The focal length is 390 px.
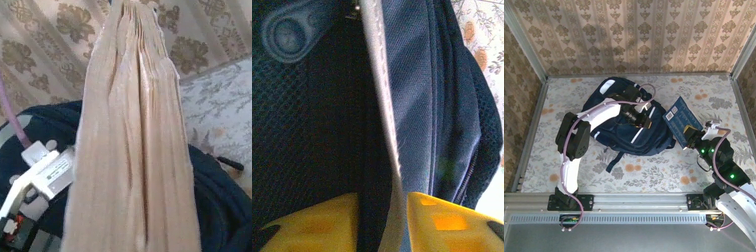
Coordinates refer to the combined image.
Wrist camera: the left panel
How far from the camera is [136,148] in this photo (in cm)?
7.2

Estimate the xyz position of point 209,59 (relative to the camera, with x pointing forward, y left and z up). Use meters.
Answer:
(0.653, -0.137, 0.107)

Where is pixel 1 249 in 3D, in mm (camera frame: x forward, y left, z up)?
(257, 84, -83)

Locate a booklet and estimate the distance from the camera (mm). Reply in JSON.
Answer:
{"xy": [130, 178], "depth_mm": 68}

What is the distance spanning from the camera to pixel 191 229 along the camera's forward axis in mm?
64

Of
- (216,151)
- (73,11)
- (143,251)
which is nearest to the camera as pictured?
(143,251)

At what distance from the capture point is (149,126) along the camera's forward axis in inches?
2.99

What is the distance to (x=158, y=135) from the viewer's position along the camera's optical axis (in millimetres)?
75

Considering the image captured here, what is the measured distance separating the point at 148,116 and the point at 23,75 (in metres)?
0.721

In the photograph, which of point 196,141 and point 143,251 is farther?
point 196,141

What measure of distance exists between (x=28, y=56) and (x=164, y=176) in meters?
0.701

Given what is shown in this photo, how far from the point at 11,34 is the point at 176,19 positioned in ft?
0.963

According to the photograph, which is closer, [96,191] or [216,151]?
[96,191]

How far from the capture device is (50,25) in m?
0.679

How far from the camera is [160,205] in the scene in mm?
65

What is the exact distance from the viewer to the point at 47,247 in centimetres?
27.1

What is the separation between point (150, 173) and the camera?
69 millimetres
